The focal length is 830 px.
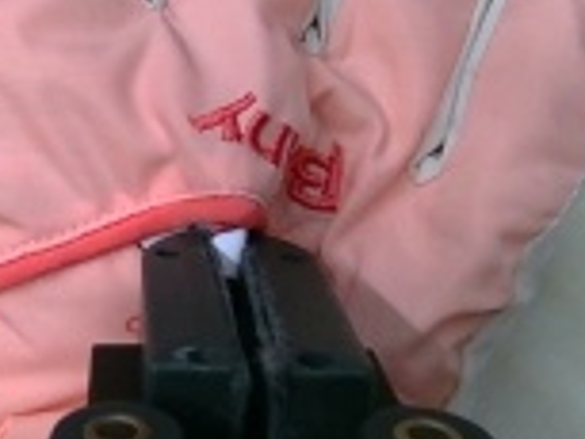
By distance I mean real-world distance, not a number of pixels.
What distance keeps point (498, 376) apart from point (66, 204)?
3.81 inches

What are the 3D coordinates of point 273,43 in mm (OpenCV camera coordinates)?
(-3, -25, 120)

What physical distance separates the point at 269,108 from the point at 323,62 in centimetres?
2.1

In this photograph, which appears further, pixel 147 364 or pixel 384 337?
pixel 384 337

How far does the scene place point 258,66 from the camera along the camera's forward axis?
0.117 meters

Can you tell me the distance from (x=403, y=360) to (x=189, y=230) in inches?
1.26

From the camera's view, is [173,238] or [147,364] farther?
[173,238]

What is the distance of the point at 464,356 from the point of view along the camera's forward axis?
11.6cm

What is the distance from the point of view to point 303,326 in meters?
0.083

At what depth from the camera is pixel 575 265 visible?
17.7 centimetres

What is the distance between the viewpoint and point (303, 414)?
0.076m

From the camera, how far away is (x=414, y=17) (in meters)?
0.127

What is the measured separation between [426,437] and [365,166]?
0.057 m

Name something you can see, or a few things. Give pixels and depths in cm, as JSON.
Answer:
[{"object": "pink glove", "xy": [231, 66], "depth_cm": 11.7}]

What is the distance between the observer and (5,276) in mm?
104

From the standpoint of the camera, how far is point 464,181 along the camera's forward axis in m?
0.117

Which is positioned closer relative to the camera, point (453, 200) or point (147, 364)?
point (147, 364)

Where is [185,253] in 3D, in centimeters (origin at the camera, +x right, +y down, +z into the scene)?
(-1.3, 0.4, 9.9)
